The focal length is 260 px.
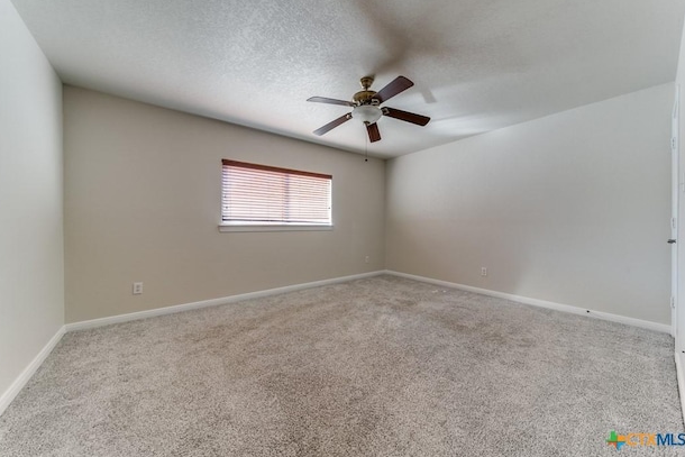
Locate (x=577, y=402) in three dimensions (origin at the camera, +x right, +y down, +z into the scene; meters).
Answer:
(1.34, 0.99, 1.53)

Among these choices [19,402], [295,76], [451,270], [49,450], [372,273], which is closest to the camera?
[49,450]

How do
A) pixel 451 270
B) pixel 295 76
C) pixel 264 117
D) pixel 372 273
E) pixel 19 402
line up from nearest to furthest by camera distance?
pixel 19 402, pixel 295 76, pixel 264 117, pixel 451 270, pixel 372 273

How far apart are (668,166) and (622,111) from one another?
2.20ft

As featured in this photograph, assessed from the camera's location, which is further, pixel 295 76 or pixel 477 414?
pixel 295 76

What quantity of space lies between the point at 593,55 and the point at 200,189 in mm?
3886

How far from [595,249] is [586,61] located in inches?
74.9

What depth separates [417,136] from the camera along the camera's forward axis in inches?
149

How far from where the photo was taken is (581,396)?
158 cm

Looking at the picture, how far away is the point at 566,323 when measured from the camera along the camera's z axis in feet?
8.77

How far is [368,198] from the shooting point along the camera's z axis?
496 cm

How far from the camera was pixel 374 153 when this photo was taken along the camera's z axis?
4.70 meters

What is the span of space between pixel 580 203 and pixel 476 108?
156 centimetres

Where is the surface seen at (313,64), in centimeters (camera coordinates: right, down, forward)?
(-23, -133, 211)

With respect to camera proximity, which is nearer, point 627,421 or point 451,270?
point 627,421

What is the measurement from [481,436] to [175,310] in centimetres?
305

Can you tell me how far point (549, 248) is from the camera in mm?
3169

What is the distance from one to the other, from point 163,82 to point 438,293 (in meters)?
4.02

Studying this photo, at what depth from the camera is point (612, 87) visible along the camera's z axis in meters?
2.46

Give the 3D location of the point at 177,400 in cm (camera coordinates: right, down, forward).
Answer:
(-95, 99, 155)

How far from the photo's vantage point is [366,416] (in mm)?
1421

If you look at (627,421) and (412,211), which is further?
(412,211)

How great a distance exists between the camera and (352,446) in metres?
1.23
